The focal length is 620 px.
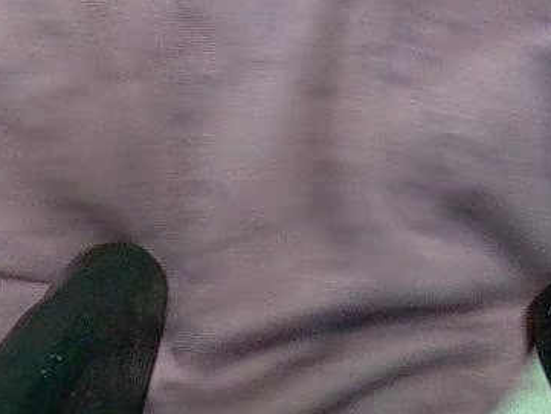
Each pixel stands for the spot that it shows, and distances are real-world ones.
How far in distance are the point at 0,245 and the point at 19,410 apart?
1.93 inches

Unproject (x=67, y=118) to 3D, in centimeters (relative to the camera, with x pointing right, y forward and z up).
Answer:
(-3.1, 9.6, 1.3)

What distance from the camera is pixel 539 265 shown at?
0.330 ft

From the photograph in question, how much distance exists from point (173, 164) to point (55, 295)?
3.1cm

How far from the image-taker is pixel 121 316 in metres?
0.087

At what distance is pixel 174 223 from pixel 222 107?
0.066 feet

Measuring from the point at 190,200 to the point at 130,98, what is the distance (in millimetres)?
18

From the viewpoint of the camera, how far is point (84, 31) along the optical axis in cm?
9.8

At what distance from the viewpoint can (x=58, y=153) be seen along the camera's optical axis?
98 millimetres

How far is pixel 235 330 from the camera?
3.86 inches

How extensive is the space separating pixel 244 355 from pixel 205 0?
0.184 ft

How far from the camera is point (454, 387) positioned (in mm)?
98

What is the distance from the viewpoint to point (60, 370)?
6.7cm

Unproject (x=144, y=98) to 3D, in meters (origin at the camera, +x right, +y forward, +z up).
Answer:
(-0.020, 0.096, 0.016)

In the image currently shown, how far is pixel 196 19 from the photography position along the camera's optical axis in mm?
99

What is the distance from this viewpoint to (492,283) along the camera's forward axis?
10.0 centimetres

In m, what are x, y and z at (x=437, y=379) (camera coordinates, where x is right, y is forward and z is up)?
(0.026, 0.097, -0.028)

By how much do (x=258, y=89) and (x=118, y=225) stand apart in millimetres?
32
